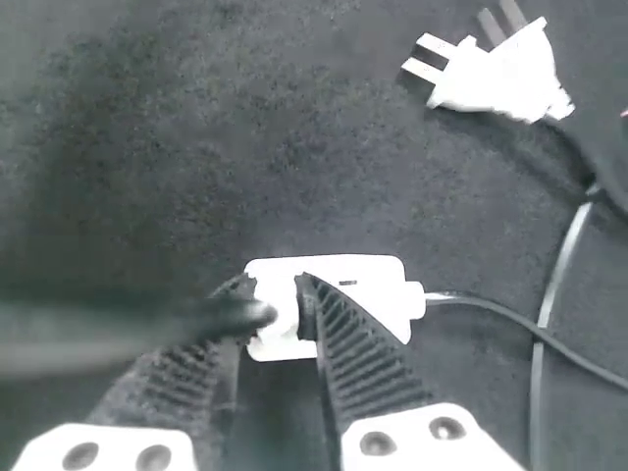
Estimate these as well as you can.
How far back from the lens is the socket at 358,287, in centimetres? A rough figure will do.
14

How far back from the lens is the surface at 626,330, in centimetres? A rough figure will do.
17

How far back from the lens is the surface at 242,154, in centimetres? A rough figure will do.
16

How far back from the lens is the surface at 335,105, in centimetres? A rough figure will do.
16

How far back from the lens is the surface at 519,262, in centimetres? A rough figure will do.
17

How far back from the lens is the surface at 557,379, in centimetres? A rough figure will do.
16

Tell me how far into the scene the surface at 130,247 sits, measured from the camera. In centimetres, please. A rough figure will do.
15

